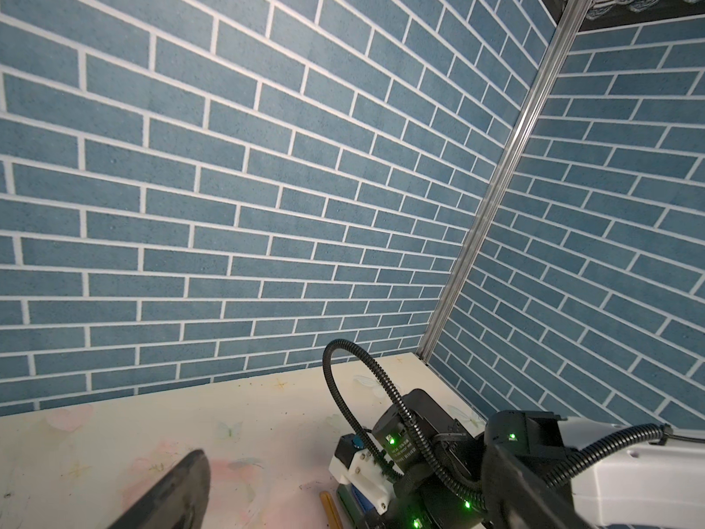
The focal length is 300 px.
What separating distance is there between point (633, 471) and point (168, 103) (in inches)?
21.71

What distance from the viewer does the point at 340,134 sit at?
1.699ft

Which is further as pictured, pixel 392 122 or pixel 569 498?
pixel 392 122

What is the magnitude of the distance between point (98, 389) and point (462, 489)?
0.521m

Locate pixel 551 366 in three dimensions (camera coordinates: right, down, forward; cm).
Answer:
(46.3, 22.3, 68.7)

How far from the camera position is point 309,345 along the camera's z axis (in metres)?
0.677

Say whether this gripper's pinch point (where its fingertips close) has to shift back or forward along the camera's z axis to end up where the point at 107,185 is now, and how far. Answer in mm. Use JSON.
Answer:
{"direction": "forward", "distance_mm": 263}

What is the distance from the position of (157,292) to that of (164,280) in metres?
0.020

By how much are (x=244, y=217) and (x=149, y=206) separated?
129 mm

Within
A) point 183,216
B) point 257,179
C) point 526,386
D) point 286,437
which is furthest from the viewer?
point 526,386

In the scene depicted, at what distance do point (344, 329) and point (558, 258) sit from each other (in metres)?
0.522

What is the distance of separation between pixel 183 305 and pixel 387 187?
1.413 ft

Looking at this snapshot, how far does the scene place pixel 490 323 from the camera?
2.640 feet

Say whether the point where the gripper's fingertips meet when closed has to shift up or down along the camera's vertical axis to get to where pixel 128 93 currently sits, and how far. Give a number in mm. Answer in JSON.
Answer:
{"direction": "up", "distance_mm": 235}

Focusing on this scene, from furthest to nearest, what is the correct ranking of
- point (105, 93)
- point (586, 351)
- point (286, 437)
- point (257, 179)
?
point (586, 351)
point (286, 437)
point (257, 179)
point (105, 93)

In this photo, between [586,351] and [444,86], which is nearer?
[444,86]

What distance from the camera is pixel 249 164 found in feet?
1.484

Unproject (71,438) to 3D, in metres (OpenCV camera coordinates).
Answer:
(-0.391, 0.226, 0.387)

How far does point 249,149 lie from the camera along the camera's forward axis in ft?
1.458

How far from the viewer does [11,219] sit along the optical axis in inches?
12.42

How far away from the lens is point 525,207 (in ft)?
2.495

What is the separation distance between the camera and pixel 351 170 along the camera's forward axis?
1.830 feet

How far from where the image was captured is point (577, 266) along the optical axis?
66.7cm

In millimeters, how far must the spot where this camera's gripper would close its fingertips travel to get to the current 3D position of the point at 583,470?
222

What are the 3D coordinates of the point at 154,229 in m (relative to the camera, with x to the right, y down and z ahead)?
(-0.273, -0.044, 0.404)

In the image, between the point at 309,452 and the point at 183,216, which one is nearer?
the point at 183,216

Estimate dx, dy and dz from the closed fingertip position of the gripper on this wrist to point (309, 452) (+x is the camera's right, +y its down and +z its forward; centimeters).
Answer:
(-7.3, 24.6, 39.7)
